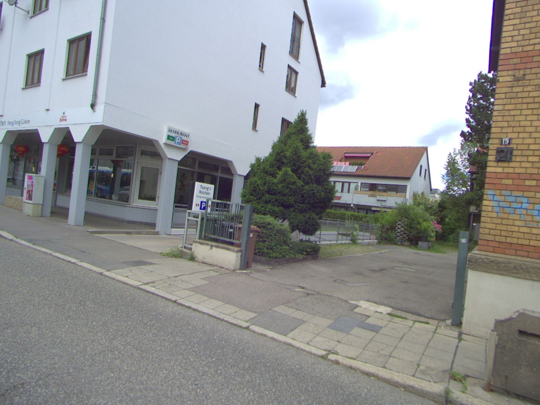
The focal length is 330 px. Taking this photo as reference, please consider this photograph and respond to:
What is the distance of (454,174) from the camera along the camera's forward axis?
120 feet

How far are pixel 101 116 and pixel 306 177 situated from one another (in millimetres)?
6371

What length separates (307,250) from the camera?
30.7 feet

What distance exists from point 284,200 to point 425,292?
442 cm

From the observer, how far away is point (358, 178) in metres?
37.2

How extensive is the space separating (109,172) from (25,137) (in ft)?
22.4

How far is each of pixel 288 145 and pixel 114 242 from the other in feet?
18.8

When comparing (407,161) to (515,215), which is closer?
(515,215)

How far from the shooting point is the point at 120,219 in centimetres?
1378

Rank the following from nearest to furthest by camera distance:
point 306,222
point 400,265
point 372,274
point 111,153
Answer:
point 372,274 → point 306,222 → point 400,265 → point 111,153

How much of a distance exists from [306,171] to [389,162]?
30.9 meters

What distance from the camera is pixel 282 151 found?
10176mm

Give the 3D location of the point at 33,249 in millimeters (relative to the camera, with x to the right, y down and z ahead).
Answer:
(-5192, 994, 7613)

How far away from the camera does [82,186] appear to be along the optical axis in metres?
11.1

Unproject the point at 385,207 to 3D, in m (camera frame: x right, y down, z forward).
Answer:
(12.14, 0.50, 34.18)

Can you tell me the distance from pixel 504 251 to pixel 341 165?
1409 inches

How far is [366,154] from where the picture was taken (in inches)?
1623

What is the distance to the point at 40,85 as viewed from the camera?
13.0m

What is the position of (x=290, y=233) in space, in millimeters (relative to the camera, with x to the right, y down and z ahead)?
(555, 792, 8881)

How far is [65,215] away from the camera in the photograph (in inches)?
541

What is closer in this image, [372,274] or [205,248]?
[205,248]

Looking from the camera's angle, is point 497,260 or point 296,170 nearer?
point 497,260

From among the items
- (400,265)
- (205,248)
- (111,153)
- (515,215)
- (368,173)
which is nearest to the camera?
(515,215)
